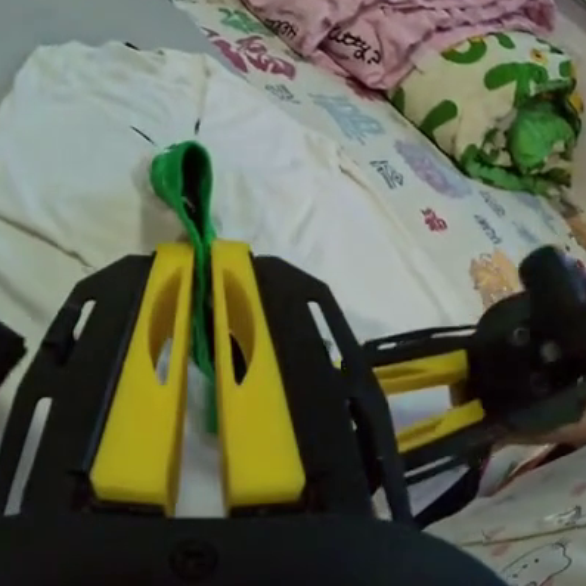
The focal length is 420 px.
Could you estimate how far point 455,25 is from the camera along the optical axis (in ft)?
3.331

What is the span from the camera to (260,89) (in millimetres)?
794

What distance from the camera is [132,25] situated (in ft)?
2.449

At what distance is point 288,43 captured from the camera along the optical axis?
1.024 metres

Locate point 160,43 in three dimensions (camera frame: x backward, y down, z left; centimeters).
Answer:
(-73.9, -52.2, 26.4)

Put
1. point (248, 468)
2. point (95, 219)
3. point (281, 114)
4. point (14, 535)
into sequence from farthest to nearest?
point (281, 114)
point (95, 219)
point (248, 468)
point (14, 535)

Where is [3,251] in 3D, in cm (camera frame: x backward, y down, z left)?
(-35.0, -3.5, 28.9)

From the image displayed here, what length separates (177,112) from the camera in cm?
60.4

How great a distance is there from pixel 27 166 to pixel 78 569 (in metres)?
0.512

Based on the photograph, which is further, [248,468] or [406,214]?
[406,214]

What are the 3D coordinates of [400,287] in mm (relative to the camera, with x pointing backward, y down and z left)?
(-601, -6, -156)

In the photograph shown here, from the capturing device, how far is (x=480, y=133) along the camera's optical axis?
0.969m

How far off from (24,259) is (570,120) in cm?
166.9

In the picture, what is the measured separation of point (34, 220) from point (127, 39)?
1.801 ft

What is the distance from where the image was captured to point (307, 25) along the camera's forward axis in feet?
3.194

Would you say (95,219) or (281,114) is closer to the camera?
(95,219)

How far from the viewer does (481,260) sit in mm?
779

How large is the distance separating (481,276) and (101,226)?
0.649 metres

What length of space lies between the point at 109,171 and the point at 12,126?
0.528ft

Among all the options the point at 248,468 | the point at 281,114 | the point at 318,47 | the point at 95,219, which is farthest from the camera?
the point at 318,47

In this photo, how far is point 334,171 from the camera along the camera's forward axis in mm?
701

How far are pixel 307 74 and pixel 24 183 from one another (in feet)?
2.547

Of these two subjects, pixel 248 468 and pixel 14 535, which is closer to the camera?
pixel 14 535
